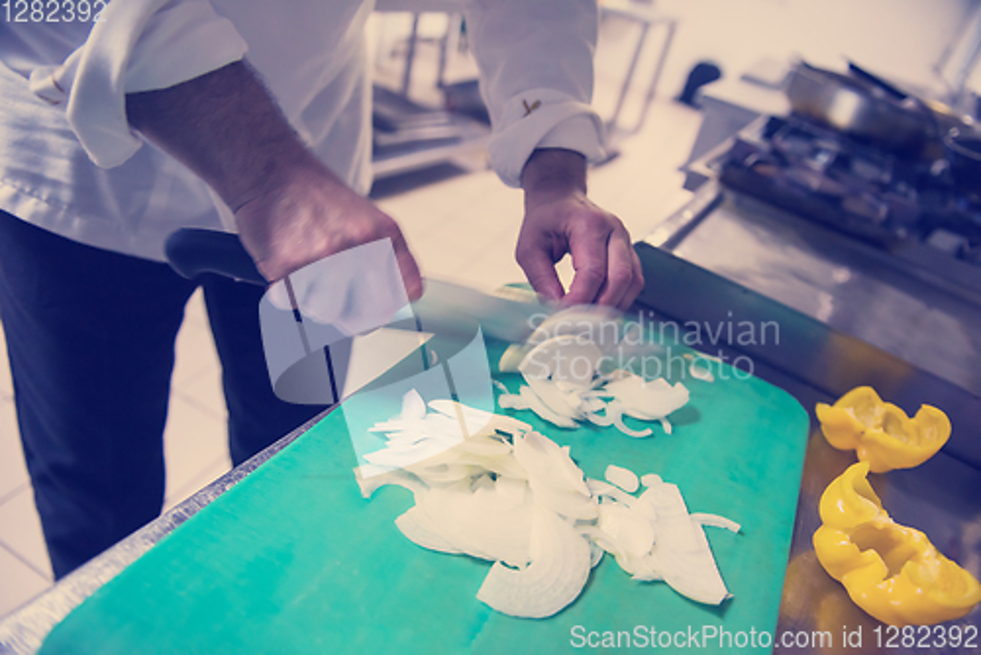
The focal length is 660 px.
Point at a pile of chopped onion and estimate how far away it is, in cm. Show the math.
Position in the image: (532, 508)
Edge pixels: (371, 453), (724, 587)
Size in pixels = sqrt((724 - 371)^2 + (587 - 453)^2) = 378 px
Real size ≈ 23.3 cm
Depth = focal length * real size / size in pixels = 660 * 23.3 / 378 = 40.7 cm
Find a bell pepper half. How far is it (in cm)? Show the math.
Position in the image: (883, 430)
Edge pixels: (819, 416), (944, 442)
Size in pixels = sqrt((944 - 819)^2 + (442 - 416)^2) = 128 px
Real size ≈ 9.1 cm
Depth = focal length * real size / size in pixels = 660 * 9.1 / 128 = 46.9 cm
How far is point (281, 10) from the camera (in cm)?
43.7
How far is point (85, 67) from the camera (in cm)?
32.4
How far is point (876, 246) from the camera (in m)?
0.686
